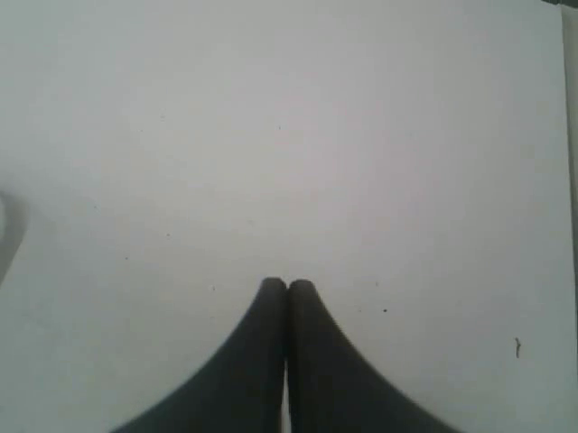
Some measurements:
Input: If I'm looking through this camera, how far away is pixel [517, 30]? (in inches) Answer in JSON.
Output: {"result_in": 17.0}
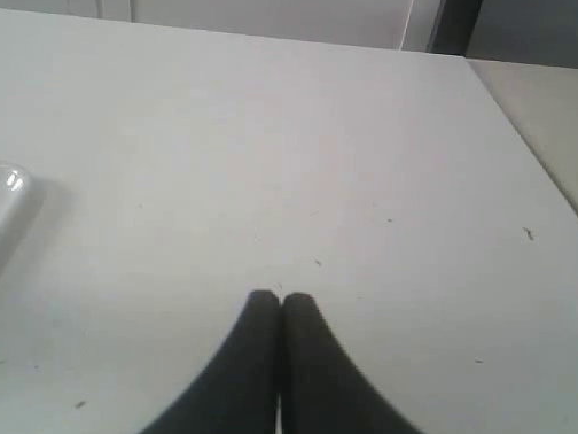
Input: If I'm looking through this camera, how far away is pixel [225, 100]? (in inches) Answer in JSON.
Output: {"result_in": 21.5}
